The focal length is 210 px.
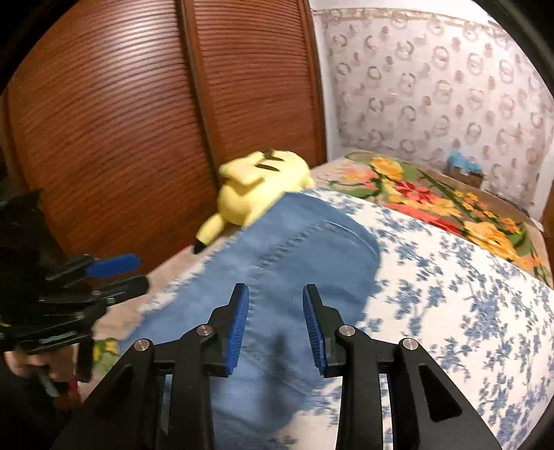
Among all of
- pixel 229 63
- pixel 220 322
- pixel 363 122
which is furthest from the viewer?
pixel 363 122

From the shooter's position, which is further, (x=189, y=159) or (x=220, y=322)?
(x=189, y=159)

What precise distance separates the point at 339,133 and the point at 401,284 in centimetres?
218.1

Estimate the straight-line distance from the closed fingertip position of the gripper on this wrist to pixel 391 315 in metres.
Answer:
0.161

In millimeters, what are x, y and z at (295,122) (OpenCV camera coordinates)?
(109, -598, 1013)

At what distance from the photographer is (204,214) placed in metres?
0.902

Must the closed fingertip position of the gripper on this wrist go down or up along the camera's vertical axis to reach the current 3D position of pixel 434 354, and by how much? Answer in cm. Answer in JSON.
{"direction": "down", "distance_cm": 8.7}

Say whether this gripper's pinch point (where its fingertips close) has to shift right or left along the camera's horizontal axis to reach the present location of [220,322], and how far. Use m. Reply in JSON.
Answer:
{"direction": "left", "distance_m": 0.025}

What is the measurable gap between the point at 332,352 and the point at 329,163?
123.5 centimetres

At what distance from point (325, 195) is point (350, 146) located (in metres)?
1.943

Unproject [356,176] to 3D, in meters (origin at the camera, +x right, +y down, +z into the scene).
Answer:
(0.410, -0.309, 1.006)

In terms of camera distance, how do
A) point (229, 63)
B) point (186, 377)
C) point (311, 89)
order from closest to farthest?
1. point (186, 377)
2. point (229, 63)
3. point (311, 89)

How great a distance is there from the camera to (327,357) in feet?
0.231

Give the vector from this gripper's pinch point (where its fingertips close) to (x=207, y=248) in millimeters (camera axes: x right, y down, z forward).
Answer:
(-225, -1, 584)

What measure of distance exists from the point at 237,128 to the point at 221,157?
0.454ft

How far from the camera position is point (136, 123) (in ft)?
1.791

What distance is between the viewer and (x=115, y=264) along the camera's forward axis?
0.179 metres

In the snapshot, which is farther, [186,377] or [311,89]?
[311,89]

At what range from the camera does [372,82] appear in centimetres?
141.2

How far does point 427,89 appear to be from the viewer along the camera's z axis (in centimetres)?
110.9

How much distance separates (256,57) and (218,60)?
19.4 cm

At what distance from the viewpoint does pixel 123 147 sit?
54.9cm

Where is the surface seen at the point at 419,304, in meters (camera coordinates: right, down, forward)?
(0.173, 0.079, 0.207)

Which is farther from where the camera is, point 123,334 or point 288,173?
point 288,173

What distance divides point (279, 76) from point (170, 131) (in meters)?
0.572

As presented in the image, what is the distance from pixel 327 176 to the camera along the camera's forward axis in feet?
3.265

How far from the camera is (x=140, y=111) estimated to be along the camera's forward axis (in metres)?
0.537
